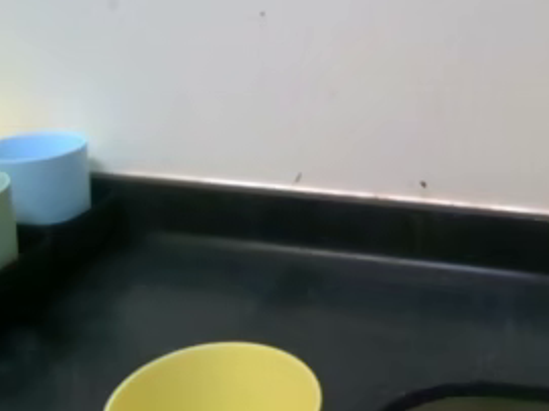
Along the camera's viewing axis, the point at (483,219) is 46.1 centimetres out.
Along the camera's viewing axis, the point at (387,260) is 49.7 centimetres out.
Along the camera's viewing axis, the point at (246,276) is 49.7 centimetres out.
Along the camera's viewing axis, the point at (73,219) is 52.2 centimetres out.
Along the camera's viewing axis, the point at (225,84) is 51.7 centimetres out.
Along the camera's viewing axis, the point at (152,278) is 50.6 centimetres out.
